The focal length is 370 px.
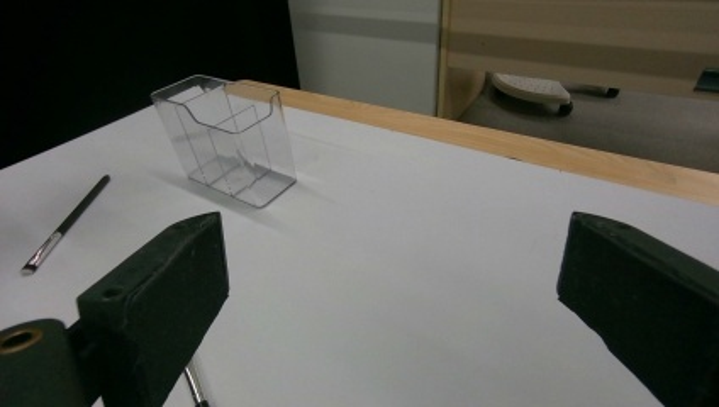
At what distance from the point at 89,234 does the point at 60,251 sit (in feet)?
0.09

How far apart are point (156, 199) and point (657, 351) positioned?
430mm

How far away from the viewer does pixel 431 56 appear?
1.45 metres

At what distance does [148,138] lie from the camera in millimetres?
516

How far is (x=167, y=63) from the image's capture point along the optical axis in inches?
44.45

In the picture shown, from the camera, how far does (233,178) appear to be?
36.4 cm

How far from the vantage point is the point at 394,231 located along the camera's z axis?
0.33m

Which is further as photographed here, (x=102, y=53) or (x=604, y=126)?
(x=604, y=126)

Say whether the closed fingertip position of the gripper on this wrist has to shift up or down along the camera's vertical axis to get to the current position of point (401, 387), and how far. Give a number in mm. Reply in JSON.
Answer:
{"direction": "down", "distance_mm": 106}

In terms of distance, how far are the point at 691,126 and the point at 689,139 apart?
0.417 feet

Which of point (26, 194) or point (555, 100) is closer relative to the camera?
point (26, 194)

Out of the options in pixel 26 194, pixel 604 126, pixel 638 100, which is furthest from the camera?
pixel 638 100

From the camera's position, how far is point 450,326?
253 mm

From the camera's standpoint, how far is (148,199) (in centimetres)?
39.9

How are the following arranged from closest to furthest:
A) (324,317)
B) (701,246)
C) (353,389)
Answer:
(353,389), (324,317), (701,246)

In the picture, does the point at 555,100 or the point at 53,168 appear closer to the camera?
the point at 53,168

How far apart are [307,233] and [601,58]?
1283 millimetres

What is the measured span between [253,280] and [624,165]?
0.42m

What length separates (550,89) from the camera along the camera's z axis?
5.580 ft

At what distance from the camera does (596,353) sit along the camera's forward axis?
230mm

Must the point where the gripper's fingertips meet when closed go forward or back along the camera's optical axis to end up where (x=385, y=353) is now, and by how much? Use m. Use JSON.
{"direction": "forward", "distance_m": 0.129}

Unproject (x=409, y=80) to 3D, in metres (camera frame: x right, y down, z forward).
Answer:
(0.214, -0.516, 1.550)

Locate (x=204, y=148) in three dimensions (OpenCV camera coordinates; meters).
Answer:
(-0.151, -0.054, 0.360)

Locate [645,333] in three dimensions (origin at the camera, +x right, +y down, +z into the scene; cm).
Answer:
(5.6, 2.5, 7.1)

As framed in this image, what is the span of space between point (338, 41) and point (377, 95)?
28.7cm

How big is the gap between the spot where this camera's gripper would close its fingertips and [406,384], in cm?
15.5

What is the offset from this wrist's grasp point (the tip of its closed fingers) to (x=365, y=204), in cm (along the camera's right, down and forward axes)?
(-0.2, -0.5, 25.2)
